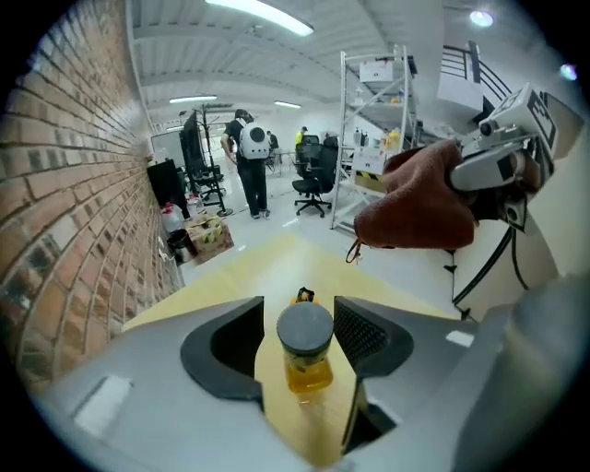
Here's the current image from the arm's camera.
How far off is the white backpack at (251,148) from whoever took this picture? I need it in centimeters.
153.2 centimeters
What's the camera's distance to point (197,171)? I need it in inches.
81.7 inches
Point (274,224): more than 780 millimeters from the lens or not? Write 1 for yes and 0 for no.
1
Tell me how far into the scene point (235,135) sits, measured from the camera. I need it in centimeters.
148.0 centimeters
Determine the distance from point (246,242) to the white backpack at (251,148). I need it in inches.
45.8 inches
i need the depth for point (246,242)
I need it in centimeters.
160.4 centimeters
